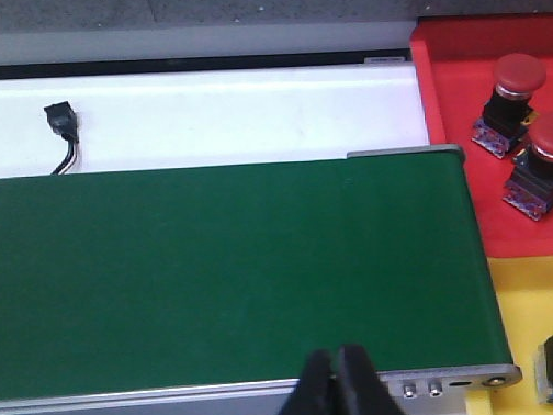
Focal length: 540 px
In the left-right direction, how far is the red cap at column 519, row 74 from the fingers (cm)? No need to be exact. About 13 cm right.
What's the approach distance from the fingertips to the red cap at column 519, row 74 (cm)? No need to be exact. It's 31 cm.
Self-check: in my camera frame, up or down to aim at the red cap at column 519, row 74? Go up.
